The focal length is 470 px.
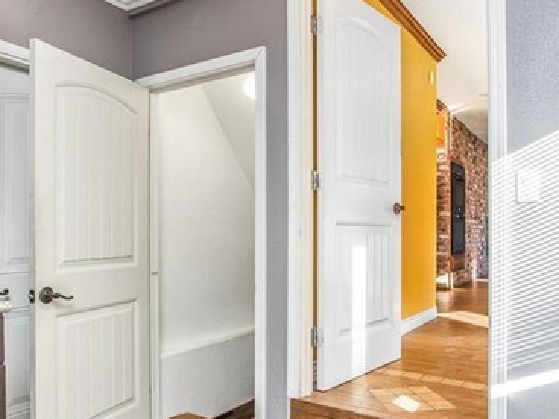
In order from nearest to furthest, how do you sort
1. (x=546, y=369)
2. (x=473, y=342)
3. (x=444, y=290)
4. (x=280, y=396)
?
(x=546, y=369) < (x=280, y=396) < (x=473, y=342) < (x=444, y=290)

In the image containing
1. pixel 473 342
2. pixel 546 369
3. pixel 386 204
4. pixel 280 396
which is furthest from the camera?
pixel 473 342

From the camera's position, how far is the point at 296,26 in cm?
231

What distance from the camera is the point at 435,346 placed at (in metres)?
3.26

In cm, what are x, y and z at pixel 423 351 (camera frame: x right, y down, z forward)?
(97, 96, 314)

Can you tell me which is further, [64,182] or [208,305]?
[208,305]

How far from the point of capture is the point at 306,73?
2.33 m

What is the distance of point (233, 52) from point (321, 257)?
1.17 m

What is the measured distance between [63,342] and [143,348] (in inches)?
23.8

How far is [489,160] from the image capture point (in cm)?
177

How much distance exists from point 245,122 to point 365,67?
132 cm

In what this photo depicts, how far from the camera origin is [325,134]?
7.76ft

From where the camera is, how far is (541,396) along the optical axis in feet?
5.35

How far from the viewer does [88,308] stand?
235 centimetres

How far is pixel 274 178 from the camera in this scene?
235cm

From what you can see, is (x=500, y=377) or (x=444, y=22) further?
(x=444, y=22)

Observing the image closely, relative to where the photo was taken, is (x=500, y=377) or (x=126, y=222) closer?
(x=500, y=377)

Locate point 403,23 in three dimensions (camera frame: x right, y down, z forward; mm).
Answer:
(940, -1402, 3654)

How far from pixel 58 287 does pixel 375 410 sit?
61.1 inches

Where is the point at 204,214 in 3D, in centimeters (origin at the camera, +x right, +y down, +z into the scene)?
(-54, 4, 344)

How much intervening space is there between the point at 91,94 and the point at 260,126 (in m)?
0.88

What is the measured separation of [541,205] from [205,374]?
2.48 meters

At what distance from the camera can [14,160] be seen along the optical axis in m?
2.49
